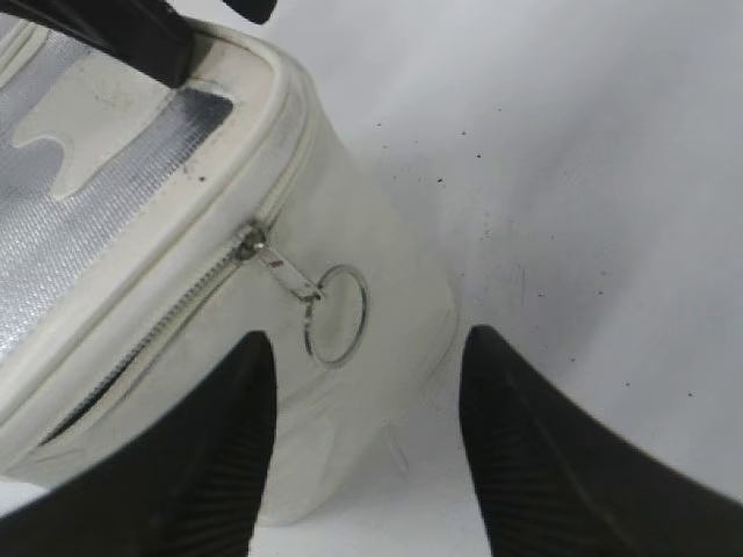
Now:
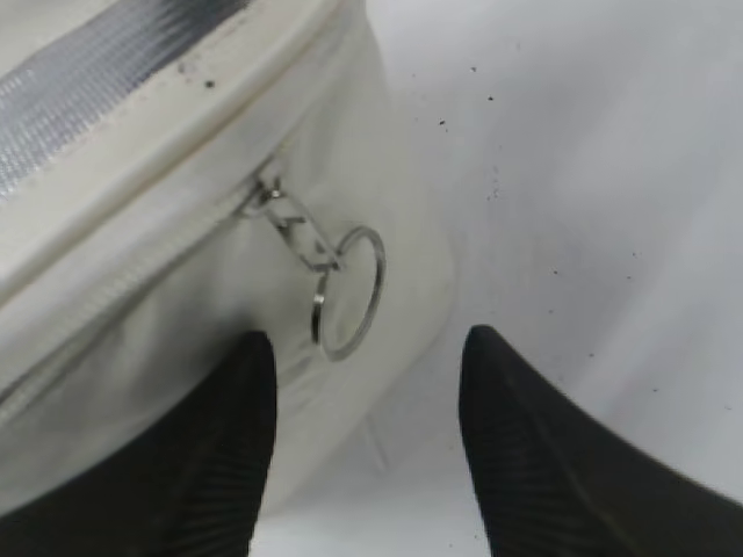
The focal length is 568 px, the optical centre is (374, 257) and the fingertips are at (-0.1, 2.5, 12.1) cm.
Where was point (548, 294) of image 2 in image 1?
[537, 312]
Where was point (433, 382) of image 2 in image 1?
[443, 395]
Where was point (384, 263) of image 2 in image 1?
[367, 290]
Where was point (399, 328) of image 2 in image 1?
[405, 348]
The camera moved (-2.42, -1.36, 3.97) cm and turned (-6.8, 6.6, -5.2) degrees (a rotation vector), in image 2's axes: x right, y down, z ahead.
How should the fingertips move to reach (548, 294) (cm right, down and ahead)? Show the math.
In image 1: (537, 312)
Lens distortion: small
Corrected for the turn = (537, 312) rotated by (6.8, -6.6, 5.2) degrees = (465, 255)
Disparity in x = 465 - 548 = -83 px
Pixels from centre = 465 - 374 = 91 px
Depth = (focal length · move right - pixels from centre · move ahead) / disparity = (568 · (-2.42) - 91 · 3.97) / (-83) = (-1374.56 - 361.27) / (-83) = -1735.83 / (-83) = 20.9 cm
Right of the camera = (x - centre x) · depth / focal length = (548 - 374) · 20.9 / 568 = 6.4 cm
Down from the camera = (y - centre y) · depth / focal length = (294 - 257) · 20.9 / 568 = 1.4 cm
Offset = (right, down, depth) - fingertips = (6.4, 1.4, 20.9) - (-0.1, 2.5, 12.1) = (6.5, -1.1, 8.8) cm
Between the fingers? no
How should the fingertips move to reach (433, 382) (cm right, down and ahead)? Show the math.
In image 1: (443, 395)
Lens distortion: small
Corrected for the turn = (443, 395) rotated by (6.8, -6.6, 5.2) degrees = (367, 327)
Disparity in x = 367 - 433 = -66 px
Pixels from centre = 367 - 374 = -7 px
Depth = (focal length · move right - pixels from centre · move ahead) / disparity = (568 · (-2.42) - (-7) · 3.97) / (-66) = (-1374.56 - (-27.79)) / (-66) = -1346.77 / (-66) = 20.4 cm
Right of the camera = (x - centre x) · depth / focal length = (433 - 374) · 20.4 / 568 = 2.1 cm
Down from the camera = (y - centre y) · depth / focal length = (382 - 257) · 20.4 / 568 = 4.5 cm
Offset = (right, down, depth) - fingertips = (2.1, 4.5, 20.4) - (-0.1, 2.5, 12.1) = (2.2, 2.0, 8.3) cm
Between the fingers? no
